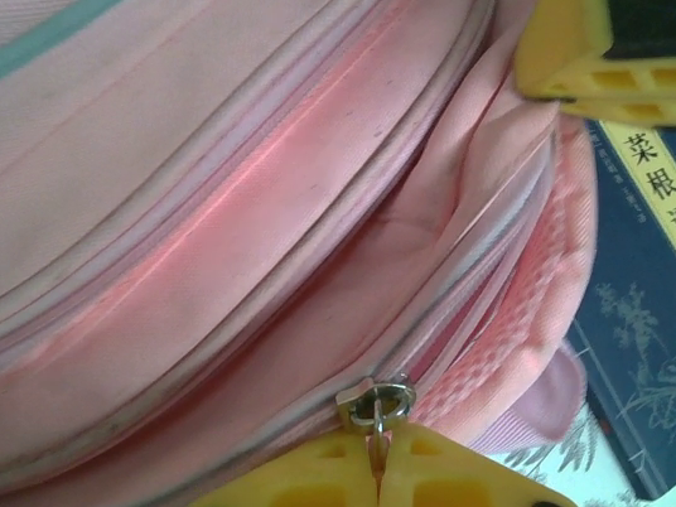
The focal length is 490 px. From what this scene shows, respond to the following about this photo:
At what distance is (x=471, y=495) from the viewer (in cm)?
6.8

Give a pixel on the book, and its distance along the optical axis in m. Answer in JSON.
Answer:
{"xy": [672, 319], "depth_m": 0.229}

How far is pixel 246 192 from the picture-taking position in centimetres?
12.7

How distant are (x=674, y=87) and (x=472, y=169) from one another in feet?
0.14

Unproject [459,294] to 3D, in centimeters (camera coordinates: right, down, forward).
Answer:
(2.6, 0.9, 10.3)

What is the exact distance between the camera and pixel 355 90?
0.439 feet

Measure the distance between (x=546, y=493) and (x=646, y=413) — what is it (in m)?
0.19

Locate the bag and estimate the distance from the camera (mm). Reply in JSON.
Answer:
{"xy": [212, 218], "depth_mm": 125}

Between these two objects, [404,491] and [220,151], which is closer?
[404,491]

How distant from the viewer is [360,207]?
0.12 meters

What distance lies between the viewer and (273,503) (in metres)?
0.07

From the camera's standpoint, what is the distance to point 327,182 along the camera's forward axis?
123 mm

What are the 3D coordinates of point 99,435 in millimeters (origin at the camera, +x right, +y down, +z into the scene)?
(-53, 41, 110)

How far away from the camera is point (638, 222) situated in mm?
242

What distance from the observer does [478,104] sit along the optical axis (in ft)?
0.42

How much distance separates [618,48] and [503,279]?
0.170 ft

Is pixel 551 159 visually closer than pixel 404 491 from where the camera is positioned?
No

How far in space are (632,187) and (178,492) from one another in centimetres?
25.4

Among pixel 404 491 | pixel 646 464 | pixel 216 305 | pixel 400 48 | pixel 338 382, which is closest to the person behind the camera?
pixel 404 491
